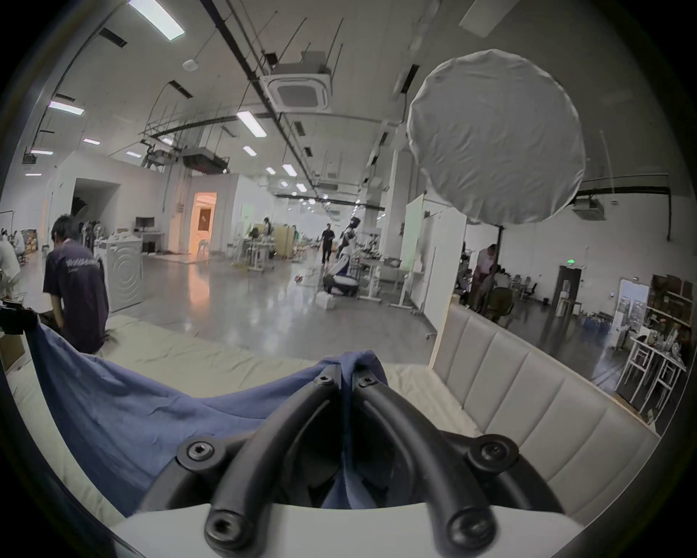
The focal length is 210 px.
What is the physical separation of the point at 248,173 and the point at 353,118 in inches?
168.07

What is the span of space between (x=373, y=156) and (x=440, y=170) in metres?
6.404

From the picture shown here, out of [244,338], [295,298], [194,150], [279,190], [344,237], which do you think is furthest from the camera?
[279,190]

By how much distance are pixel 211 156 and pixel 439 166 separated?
709.9cm

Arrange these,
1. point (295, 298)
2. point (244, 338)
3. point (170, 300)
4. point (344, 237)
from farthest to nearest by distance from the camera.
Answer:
point (344, 237) → point (295, 298) → point (170, 300) → point (244, 338)

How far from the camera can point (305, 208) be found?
6.913m

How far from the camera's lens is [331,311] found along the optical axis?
312.2 centimetres

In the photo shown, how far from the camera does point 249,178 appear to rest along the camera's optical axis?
6323 mm

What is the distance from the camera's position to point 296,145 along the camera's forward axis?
579.5 cm

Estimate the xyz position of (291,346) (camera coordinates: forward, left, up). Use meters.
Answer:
(1.914, 0.562, -0.659)

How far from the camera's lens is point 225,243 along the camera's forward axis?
6.092 meters

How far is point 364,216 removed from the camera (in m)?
6.768

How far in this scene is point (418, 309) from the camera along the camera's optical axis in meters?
3.664

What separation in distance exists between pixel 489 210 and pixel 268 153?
770.5 cm

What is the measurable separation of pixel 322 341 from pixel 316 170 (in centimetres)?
696.6

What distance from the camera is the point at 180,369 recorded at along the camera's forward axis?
1.993 ft

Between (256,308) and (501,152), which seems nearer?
(501,152)

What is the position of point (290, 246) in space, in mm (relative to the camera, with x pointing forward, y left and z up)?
(6751, 1981, 1102)

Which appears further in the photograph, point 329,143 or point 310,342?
point 329,143

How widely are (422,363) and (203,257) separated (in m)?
6.741

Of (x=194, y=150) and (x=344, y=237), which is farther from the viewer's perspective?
(x=194, y=150)

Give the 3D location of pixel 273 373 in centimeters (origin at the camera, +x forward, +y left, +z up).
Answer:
(76.8, 31.2, -39.5)

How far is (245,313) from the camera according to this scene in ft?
8.192
